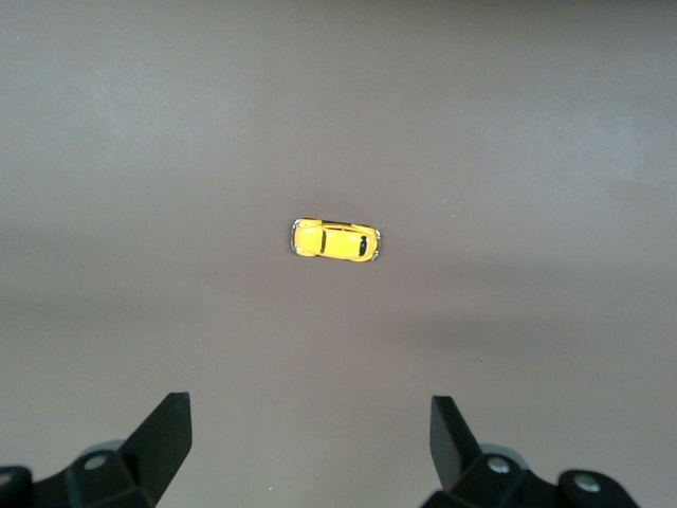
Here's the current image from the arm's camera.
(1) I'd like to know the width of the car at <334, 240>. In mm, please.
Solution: Looks like 44 mm.
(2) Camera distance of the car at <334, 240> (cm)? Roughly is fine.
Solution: I'd estimate 51 cm.
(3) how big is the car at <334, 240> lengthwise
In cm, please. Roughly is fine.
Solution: 11 cm end to end.
